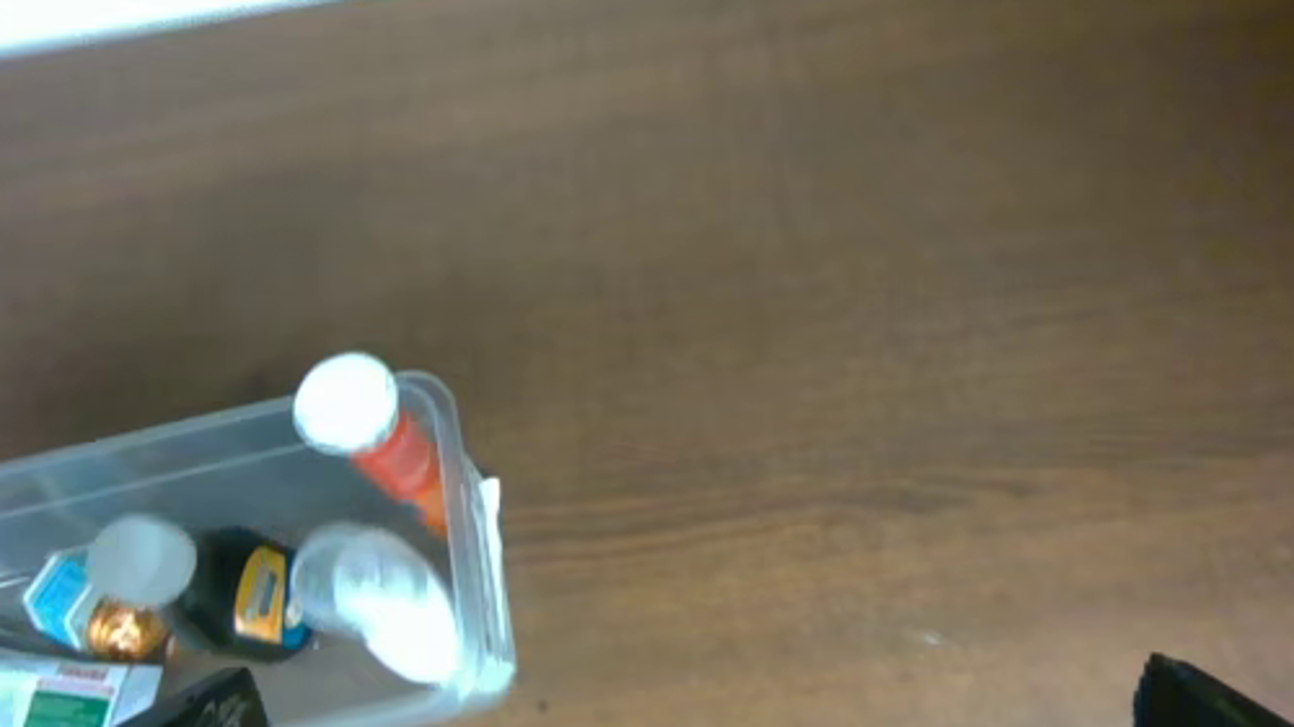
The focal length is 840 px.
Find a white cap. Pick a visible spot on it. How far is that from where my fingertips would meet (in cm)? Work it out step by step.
Where the fingertips would meet: pixel (666, 717), depth ≈ 9.5 cm
White cap: pixel (350, 394), depth ≈ 28.6 cm
Ahead = object depth − fingertip depth = 28.6 − 9.5 = 19.1 cm
Right of the fingertips ≈ -10.8 cm
Down from the fingertips ≈ -4.0 cm
Total distance = √(ahead² + right² + down²) = √(19.1² + (-10.8)² + (-4.0)²) = 22.3 cm
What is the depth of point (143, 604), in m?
0.30
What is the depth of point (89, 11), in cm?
56.7
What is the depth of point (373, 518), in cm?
41.7
